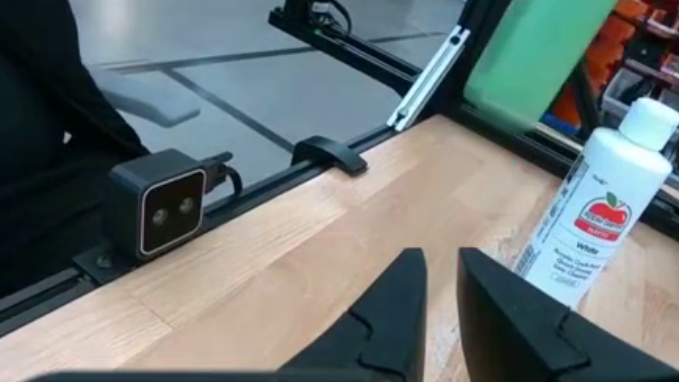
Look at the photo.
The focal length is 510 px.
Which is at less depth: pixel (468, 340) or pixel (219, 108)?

pixel (468, 340)

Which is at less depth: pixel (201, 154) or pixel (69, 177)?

pixel (69, 177)

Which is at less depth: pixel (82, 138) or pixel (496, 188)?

pixel (496, 188)

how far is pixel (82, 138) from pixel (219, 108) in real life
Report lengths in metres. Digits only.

1.640

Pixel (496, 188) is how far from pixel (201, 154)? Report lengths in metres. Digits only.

1.602

